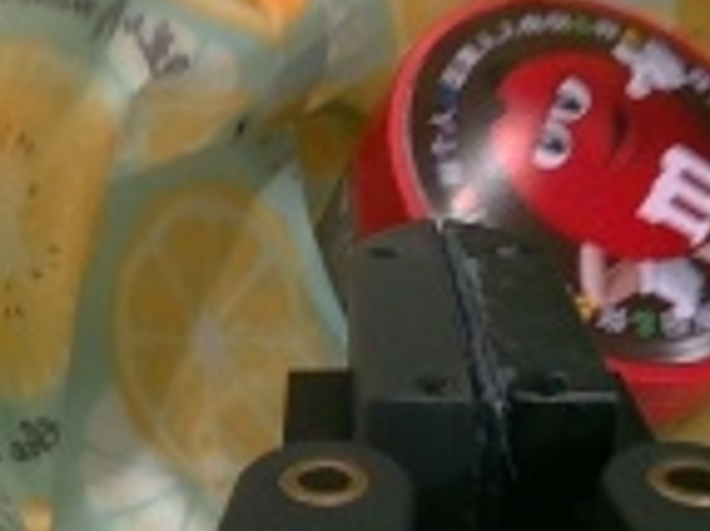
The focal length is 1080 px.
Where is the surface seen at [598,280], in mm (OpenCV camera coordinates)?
(31, 2, 139)

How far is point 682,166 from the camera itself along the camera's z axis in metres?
0.15

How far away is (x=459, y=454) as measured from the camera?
0.242 ft

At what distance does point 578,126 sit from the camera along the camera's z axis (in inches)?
5.91

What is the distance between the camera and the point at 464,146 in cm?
14.5

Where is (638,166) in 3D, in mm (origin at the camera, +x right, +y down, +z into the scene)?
(39, -14, 150)

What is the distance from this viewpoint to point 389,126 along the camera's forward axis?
0.478ft

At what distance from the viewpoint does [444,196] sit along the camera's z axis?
0.14 metres

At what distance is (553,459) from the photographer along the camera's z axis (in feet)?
0.24

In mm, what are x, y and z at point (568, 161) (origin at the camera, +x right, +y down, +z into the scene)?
(29, -14, 147)

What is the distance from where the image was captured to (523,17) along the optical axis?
161mm

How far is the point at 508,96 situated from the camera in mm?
150
